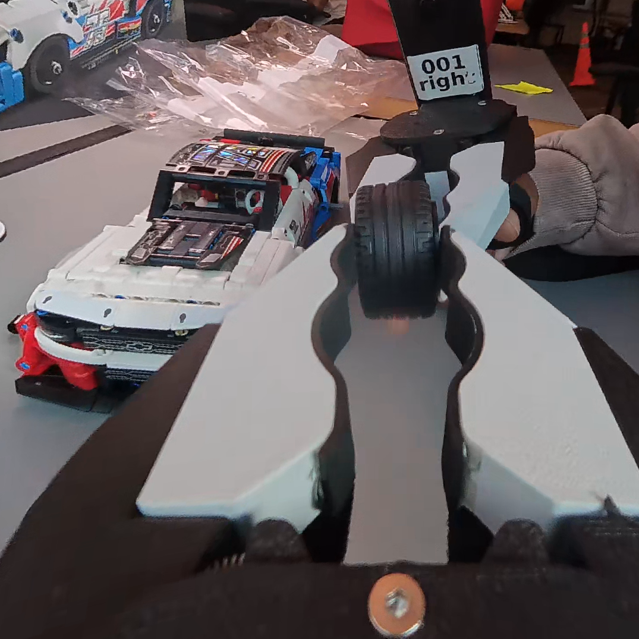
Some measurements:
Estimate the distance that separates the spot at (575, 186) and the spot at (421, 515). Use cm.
about 24.7 cm

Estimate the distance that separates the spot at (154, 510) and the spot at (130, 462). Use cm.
about 1.0 cm

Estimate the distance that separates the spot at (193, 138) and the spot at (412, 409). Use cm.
about 45.7 cm

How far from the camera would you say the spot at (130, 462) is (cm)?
about 7.6 cm

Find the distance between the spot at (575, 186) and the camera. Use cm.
about 30.5 cm

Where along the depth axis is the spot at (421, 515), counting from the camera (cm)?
about 19.2 cm

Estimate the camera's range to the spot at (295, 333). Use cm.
about 9.5 cm

